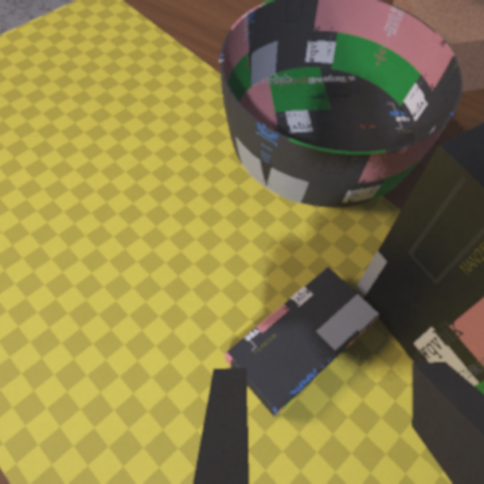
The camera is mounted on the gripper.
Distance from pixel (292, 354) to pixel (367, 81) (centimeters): 21.7 cm
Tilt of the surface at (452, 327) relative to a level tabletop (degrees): 90 degrees
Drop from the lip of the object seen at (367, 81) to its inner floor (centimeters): 5.3 cm
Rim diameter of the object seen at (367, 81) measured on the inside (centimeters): 13.6 cm
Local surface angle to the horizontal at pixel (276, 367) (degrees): 0 degrees
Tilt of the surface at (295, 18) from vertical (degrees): 5 degrees
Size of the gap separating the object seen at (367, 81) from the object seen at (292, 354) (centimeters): 4.4 cm
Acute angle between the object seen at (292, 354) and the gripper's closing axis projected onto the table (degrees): 40 degrees
